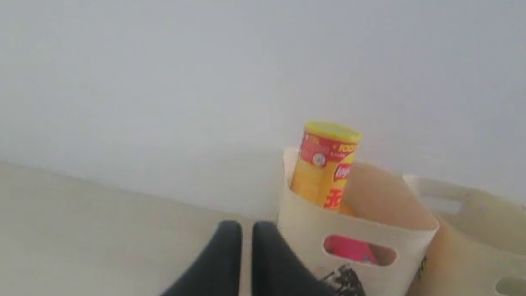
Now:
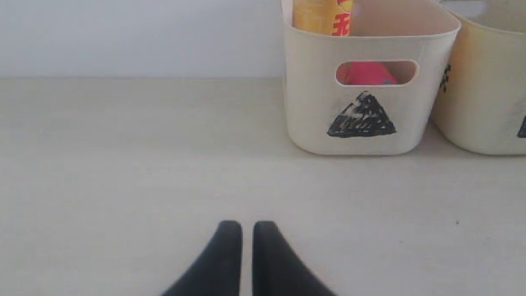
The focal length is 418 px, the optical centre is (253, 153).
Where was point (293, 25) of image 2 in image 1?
[291, 187]
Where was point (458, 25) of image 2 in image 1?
[436, 225]
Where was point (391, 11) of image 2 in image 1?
[379, 193]
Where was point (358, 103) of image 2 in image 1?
[339, 274]
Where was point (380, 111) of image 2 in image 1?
[358, 286]
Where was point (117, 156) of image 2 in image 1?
[95, 271]
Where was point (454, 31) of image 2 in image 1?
[433, 231]
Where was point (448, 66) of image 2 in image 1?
[425, 258]
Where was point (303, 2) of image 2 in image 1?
[304, 172]
